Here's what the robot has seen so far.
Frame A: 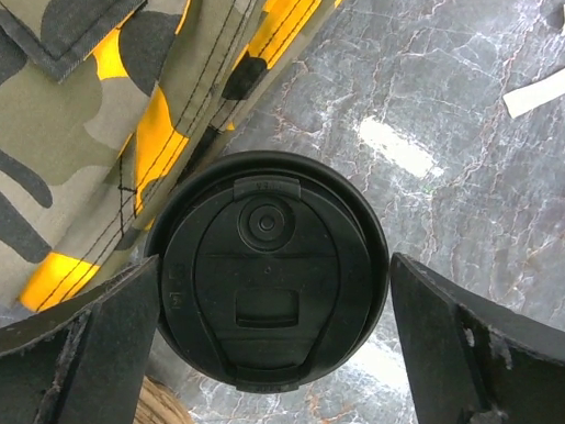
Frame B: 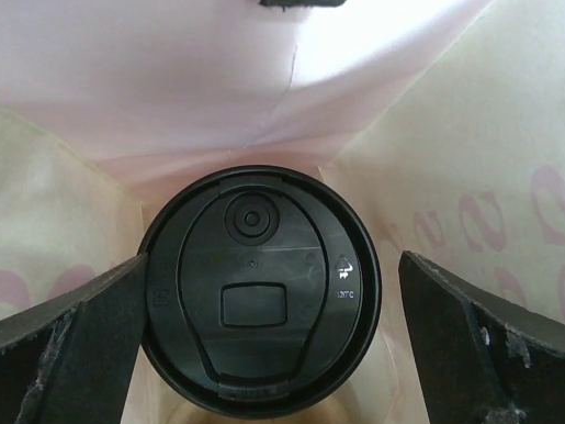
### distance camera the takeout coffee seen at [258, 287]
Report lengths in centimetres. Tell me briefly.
The takeout coffee seen at [258, 287] sits about 13.9 centimetres away.

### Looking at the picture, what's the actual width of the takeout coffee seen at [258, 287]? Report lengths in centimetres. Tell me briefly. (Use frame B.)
Around 7.5 centimetres, I'd say.

